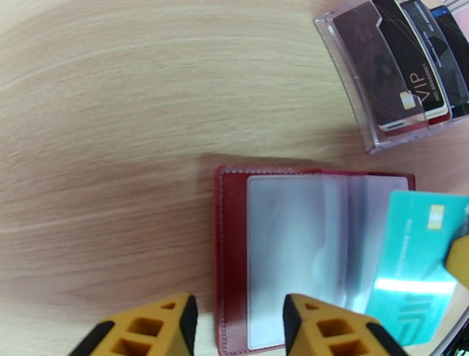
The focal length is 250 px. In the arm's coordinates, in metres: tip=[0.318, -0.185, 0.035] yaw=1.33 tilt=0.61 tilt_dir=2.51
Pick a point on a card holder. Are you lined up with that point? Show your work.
Card holder: pixel (232, 246)
Going straight down, the gripper lands at: (229, 286)
Gap right in the image ≈ 0.001 m
Gap up in the image ≈ 0.020 m
Image right, in the arm's axes = (cos(yaw), sin(yaw)) = (cos(1.33), sin(1.33)) = (0.238, 0.971)
Image up, in the arm's axes = (-sin(yaw), cos(yaw)) = (-0.971, 0.238)
Move = gap right × image right + gap up × image up = 0.001 × (0.238, 0.971) + 0.020 × (-0.971, 0.238) = (-0.019, 0.006) m
Goal = tip + move = (0.318, -0.185) + (-0.019, 0.006) = (0.299, -0.179) m
Length of the move = √((-0.019)² + 0.006²) = 0.01992 m
Lined up (within 0.02 m)? 0.01992 < 0.02, so yes
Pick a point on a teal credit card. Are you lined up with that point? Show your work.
Teal credit card: pixel (411, 258)
Going straight down, the gripper lands at: (229, 286)
Gap right in the image ≈ 0.076 m
Gap up in the image ≈ 0.013 m
Image right, in the arm's axes = (cos(yaw), sin(yaw)) = (cos(1.33), sin(1.33)) = (0.238, 0.971)
Image up, in the arm's axes = (-sin(yaw), cos(yaw)) = (-0.971, 0.238)
Move = gap right × image right + gap up × image up = 0.076 × (0.238, 0.971) + 0.013 × (-0.971, 0.238) = (0.005, 0.077) m
Goal = tip + move = (0.318, -0.185) + (0.005, 0.077) = (0.323, -0.108) m
Length of the move = √(0.005² + 0.077²) = 0.077 m
Lined up (within 0.02 m)? 0.077 ≥ 0.02, so no
